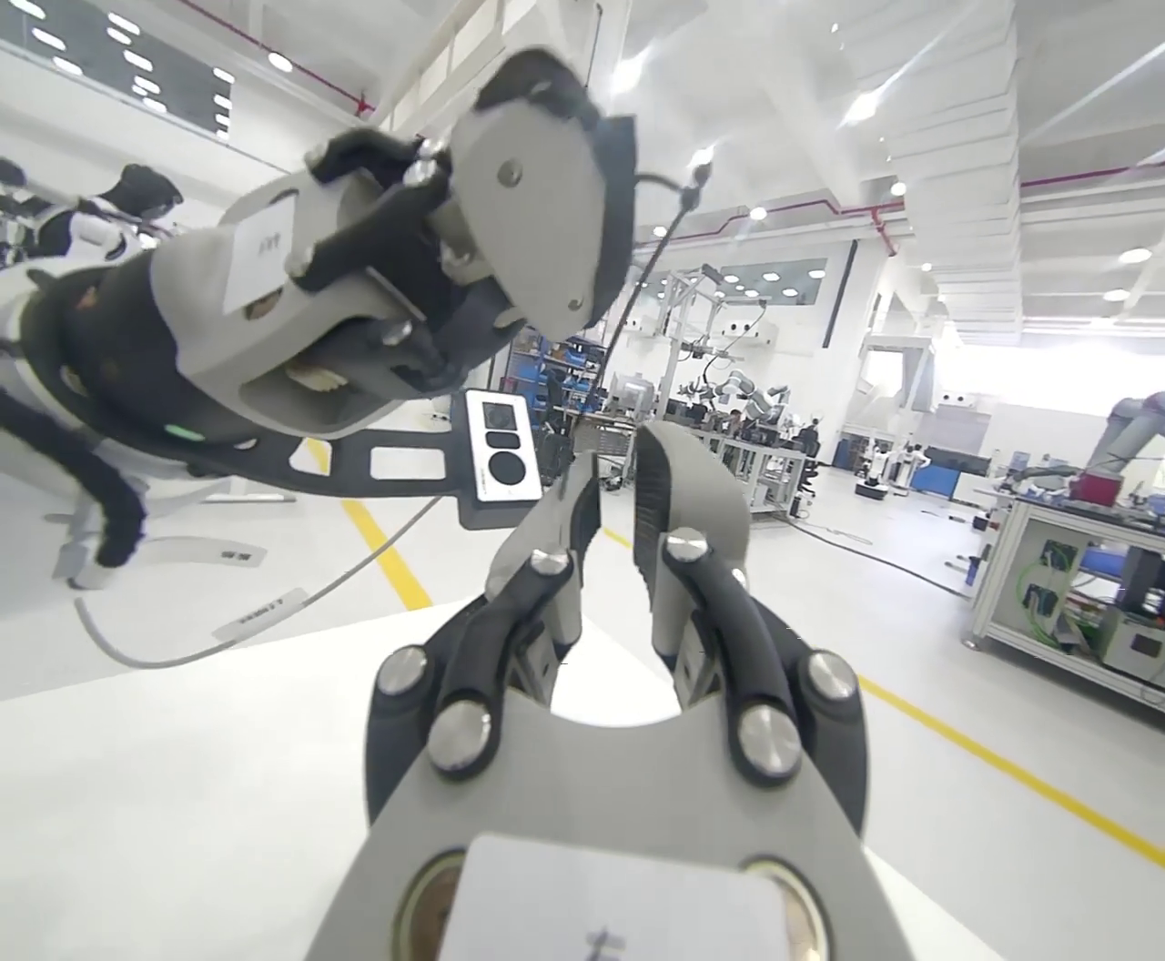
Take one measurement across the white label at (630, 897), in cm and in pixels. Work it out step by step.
True size ≈ 3.6 cm
Endpoints: (456, 897), (782, 897)
Apparent size = 782 − 456 = 326 px
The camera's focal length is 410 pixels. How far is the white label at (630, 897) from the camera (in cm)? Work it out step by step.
Depth = focal length × true size ÷ apparent size = 410 × 3.6 ÷ 326 = 4.5 cm
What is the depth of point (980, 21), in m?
3.556
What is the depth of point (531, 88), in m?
0.086
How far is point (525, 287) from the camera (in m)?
0.107
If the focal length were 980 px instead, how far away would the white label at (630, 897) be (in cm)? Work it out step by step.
Depth = focal length × true size ÷ apparent size = 980 × 3.6 ÷ 326 = 10.8 cm
